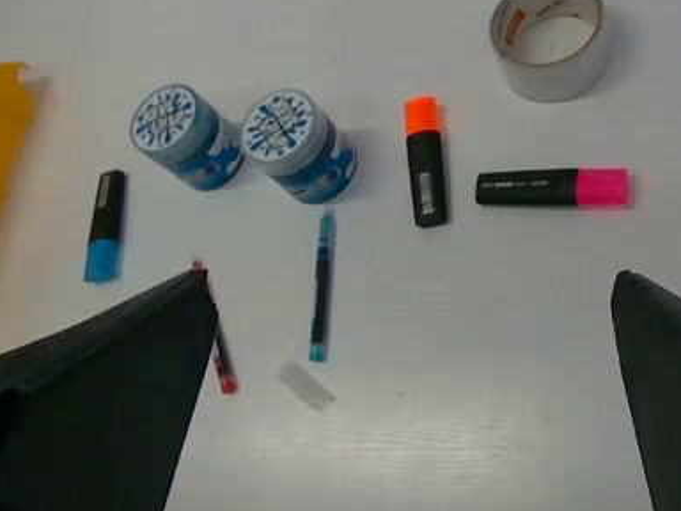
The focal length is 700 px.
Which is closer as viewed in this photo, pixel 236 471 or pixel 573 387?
pixel 573 387

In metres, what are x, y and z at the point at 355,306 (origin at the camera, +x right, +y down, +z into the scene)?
(0.012, 0.036, 0.513)

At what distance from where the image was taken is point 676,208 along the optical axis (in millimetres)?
432

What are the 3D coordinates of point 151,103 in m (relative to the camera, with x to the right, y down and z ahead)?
(-0.151, -0.123, 0.579)

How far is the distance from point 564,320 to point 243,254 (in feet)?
0.856

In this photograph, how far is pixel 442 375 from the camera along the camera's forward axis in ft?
1.529

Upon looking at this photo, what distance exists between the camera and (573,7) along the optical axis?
503mm

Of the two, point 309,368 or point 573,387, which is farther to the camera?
point 309,368

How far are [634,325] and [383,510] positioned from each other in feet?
1.175

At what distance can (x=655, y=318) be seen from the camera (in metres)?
0.115

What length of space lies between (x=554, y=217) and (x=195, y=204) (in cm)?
30.7

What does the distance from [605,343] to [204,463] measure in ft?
0.960

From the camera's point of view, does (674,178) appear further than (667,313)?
Yes

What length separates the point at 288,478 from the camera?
1.608 feet

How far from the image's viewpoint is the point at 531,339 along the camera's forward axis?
1.466 feet

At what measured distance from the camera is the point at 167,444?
5.23 inches

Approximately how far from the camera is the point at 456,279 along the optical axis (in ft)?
1.590

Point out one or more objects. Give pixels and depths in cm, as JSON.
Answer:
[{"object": "pink highlighter", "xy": [600, 188], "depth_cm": 44.3}]
